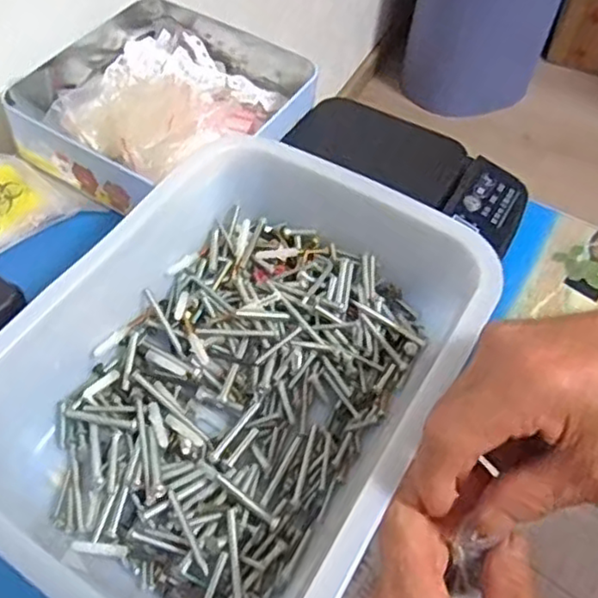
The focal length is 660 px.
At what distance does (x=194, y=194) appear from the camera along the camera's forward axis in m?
0.449

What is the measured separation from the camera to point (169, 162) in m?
0.457

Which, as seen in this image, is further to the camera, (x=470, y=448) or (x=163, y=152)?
(x=163, y=152)

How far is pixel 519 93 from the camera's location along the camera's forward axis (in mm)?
1497

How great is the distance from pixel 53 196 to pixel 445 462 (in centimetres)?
33.7

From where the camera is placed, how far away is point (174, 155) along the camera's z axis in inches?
18.03

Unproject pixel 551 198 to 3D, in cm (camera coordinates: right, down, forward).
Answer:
(49.1, -20.0, 133.7)

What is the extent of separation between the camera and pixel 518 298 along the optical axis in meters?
0.464

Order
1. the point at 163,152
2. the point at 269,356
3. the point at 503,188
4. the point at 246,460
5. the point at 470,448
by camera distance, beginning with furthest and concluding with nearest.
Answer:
the point at 503,188 > the point at 163,152 > the point at 269,356 > the point at 246,460 > the point at 470,448

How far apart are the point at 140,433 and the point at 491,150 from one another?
1.153m

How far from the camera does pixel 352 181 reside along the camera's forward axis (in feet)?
1.401

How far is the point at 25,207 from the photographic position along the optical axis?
1.459 ft

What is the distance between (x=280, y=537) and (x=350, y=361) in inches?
4.48

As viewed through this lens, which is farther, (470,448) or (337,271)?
(337,271)

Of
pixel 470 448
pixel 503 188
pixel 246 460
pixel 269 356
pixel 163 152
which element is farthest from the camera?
pixel 503 188

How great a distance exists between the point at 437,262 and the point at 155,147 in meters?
0.206

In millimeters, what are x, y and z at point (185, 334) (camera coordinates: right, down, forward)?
(-73, 22, 417)

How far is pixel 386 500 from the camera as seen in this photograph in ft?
1.004

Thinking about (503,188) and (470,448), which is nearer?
(470,448)

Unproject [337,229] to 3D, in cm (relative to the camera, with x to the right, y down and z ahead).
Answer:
(2.5, -4.7, 44.7)

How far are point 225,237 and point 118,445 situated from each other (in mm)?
159

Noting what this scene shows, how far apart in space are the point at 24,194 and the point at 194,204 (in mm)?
119

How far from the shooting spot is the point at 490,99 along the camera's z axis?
1.502 metres
